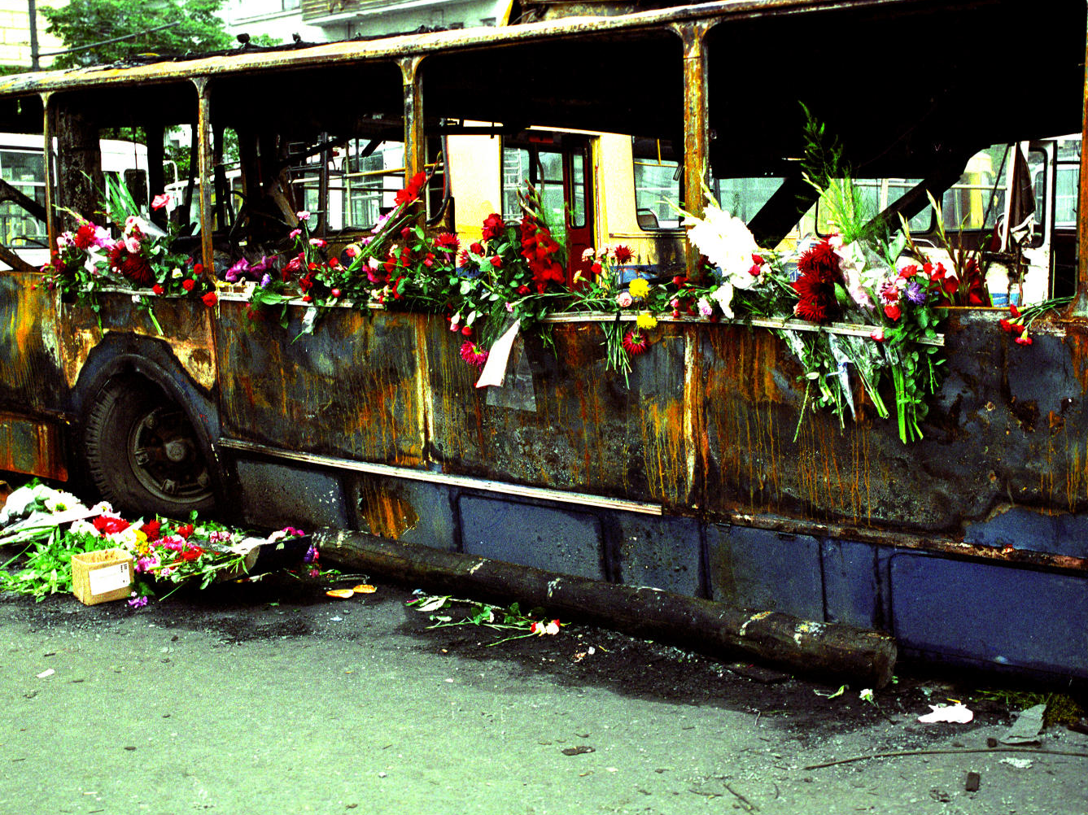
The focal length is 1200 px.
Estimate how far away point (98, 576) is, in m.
5.38
